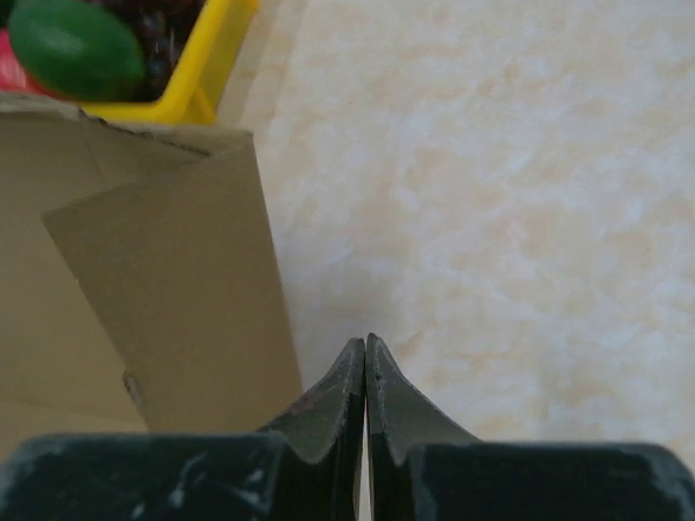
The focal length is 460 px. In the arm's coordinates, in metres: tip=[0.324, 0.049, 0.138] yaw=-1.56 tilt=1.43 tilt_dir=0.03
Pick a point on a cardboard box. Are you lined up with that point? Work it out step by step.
Cardboard box: at (143, 310)
Going straight down, the gripper lands at: (390, 438)
Error right in the image ≈ -0.059 m
Error up in the image ≈ -0.001 m
Image right, in the arm's axes = (cos(yaw), sin(yaw)) = (cos(-1.56), sin(-1.56)) = (0.011, -1.000)
Image up, in the arm's axes = (-sin(yaw), cos(yaw)) = (1.000, 0.011)
Move = error right · image right + error up · image up = -0.059 · (0.011, -1.000) + (-0.001) · (1.000, 0.011) = (-0.002, 0.059) m
New position = tip + move = (0.324, 0.049) + (-0.002, 0.059) = (0.322, 0.108) m
Distance to move = √((-0.002)² + 0.059²) = 0.059 m
Lined up (within 0.02 m)? 0.059 ≥ 0.02, so no
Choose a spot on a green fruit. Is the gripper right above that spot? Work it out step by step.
Green fruit: at (69, 43)
Going straight down, the gripper lands at: (390, 438)
Error right in the image ≈ -0.186 m
Error up in the image ≈ 0.208 m
Image right, in the arm's axes = (cos(yaw), sin(yaw)) = (cos(-1.56), sin(-1.56)) = (0.011, -1.000)
Image up, in the arm's axes = (-sin(yaw), cos(yaw)) = (1.000, 0.011)
Move = error right · image right + error up · image up = -0.186 · (0.011, -1.000) + 0.208 · (1.000, 0.011) = (0.206, 0.188) m
New position = tip + move = (0.324, 0.049) + (0.206, 0.188) = (0.530, 0.237) m
Distance to move = √(0.206² + 0.188²) = 0.279 m
Lined up (within 0.02 m)? 0.279 ≥ 0.02, so no
